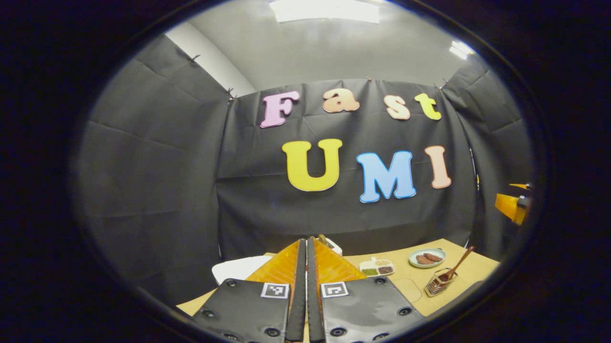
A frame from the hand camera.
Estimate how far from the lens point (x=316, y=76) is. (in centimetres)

241.5cm

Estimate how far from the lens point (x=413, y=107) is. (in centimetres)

84.9cm

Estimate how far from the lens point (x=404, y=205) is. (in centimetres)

74.5cm

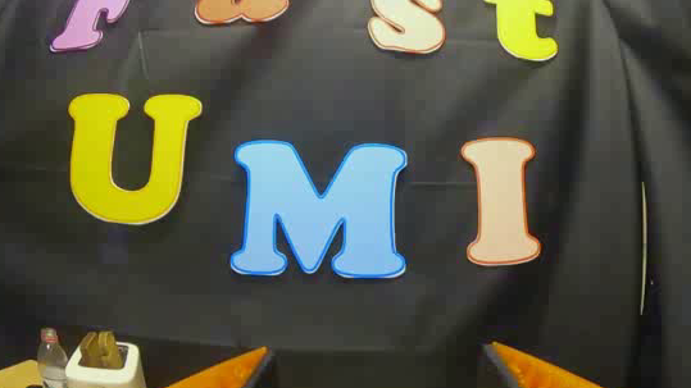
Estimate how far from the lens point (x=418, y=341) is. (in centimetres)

80.8cm

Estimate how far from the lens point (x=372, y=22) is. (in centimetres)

95.7cm

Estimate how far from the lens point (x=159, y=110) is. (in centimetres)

86.9cm

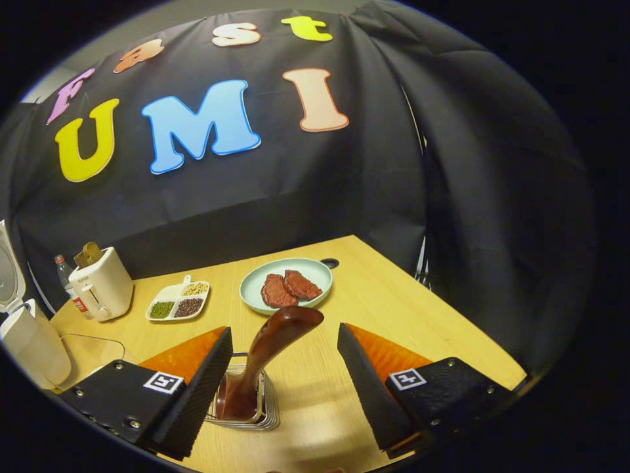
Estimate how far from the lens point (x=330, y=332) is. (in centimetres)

30.8cm

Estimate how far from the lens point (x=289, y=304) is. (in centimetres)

37.0cm

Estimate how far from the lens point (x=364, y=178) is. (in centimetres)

67.3cm

